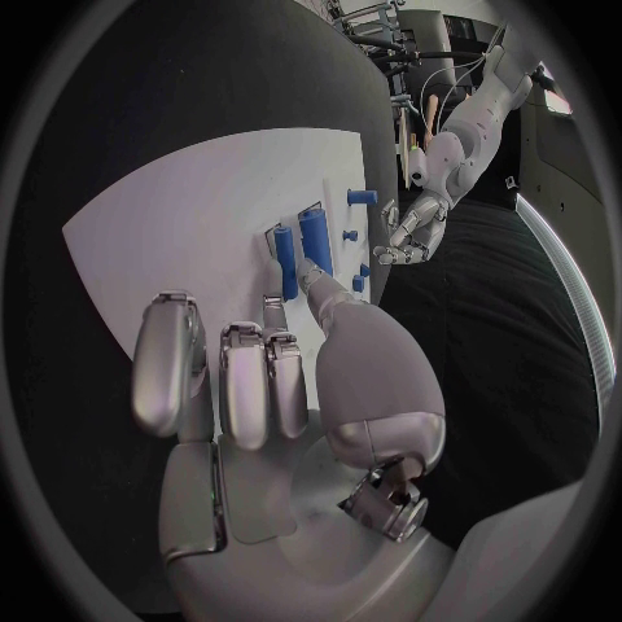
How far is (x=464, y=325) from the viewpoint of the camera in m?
0.689

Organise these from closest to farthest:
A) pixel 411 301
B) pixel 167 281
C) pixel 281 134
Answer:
pixel 167 281
pixel 281 134
pixel 411 301

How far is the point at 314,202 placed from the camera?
18.5 centimetres

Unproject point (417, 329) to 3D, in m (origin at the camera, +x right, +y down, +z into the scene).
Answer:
(0.565, 0.079, 0.785)

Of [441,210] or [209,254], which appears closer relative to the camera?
[209,254]

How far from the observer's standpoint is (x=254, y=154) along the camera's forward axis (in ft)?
0.381

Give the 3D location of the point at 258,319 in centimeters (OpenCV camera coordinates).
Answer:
(-4.3, 0.6, 15.1)

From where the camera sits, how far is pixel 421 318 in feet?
2.682

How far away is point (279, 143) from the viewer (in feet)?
0.432

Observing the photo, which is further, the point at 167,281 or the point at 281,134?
the point at 281,134

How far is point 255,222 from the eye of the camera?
0.431 feet

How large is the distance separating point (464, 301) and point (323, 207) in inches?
41.90

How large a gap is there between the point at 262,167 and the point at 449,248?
5.055 feet

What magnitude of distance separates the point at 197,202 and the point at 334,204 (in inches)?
6.67

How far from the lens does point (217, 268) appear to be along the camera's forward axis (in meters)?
0.113

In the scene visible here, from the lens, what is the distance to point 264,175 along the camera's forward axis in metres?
0.128

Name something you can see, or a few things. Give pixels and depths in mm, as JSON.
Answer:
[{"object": "blue cylinder", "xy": [315, 232], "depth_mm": 149}]

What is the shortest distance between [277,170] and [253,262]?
7.2 centimetres
